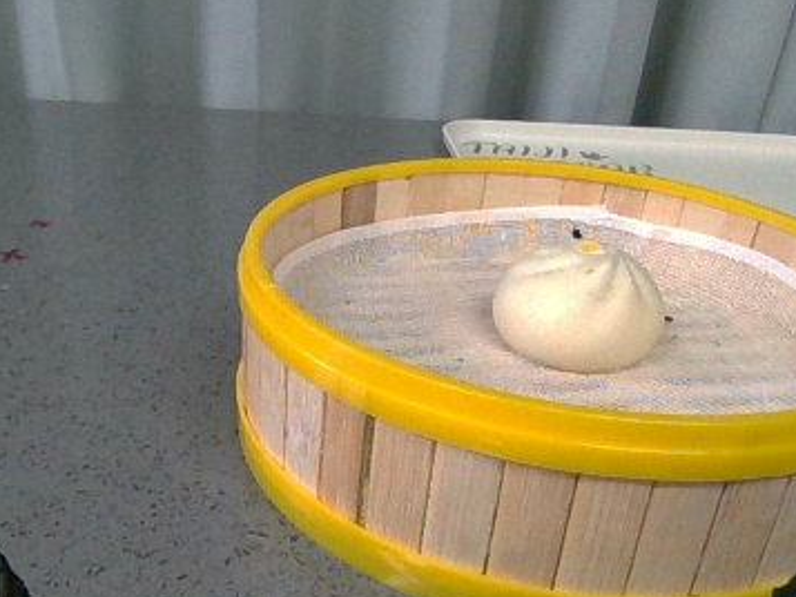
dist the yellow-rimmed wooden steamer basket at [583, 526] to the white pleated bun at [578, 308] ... 3.9 inches
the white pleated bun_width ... 2.1 inches
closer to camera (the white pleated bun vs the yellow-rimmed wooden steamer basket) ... the yellow-rimmed wooden steamer basket
